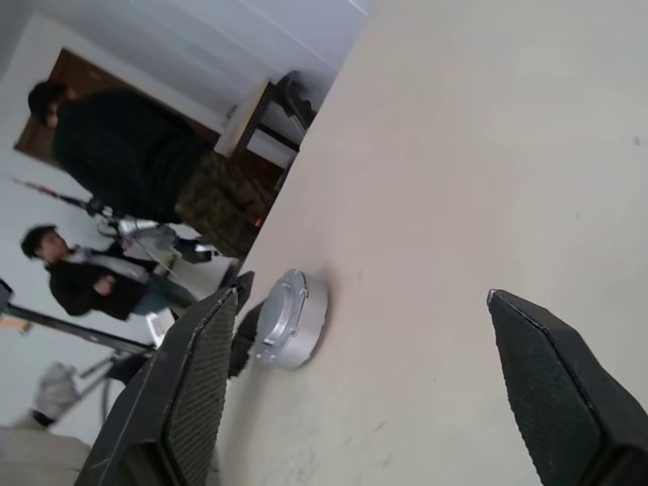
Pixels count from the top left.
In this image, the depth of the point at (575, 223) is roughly 7 in.
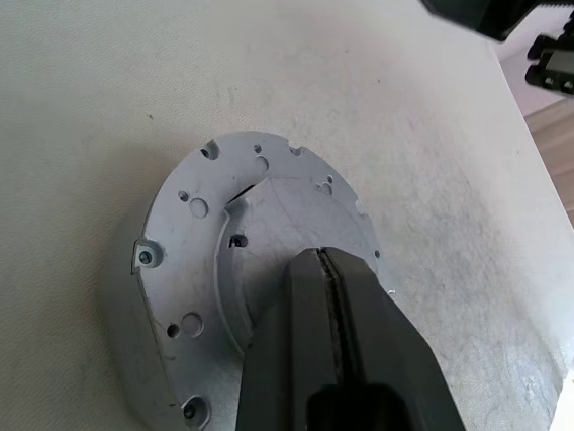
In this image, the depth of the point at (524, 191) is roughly 17 in.
